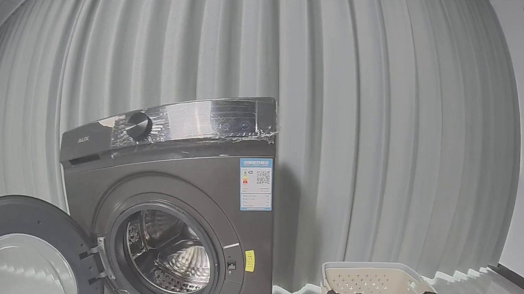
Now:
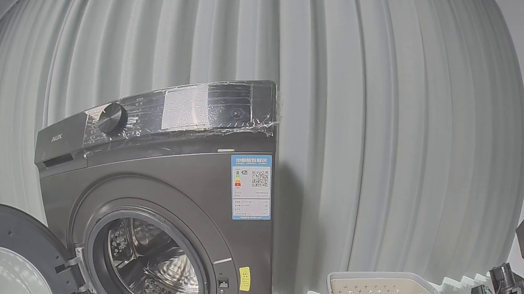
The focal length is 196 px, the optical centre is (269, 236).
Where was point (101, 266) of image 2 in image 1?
[119, 254]
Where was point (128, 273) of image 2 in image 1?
[141, 263]
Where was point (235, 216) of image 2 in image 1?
[242, 208]
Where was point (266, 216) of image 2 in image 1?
[269, 208]
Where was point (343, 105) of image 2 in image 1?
[338, 110]
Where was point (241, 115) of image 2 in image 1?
[248, 126]
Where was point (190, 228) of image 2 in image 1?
[204, 218]
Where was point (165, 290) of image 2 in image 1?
[173, 279]
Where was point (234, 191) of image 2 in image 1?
[242, 187]
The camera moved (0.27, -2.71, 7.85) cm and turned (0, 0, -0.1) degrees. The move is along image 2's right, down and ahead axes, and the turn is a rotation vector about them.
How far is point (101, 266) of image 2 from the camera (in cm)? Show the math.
Match in image 1: (119, 254)
Lens distortion: too large to triangulate
Depth ≈ 41.5 cm
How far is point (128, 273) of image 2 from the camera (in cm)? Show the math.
Match in image 1: (141, 263)
Lens distortion: too large to triangulate
Depth ≈ 59.0 cm
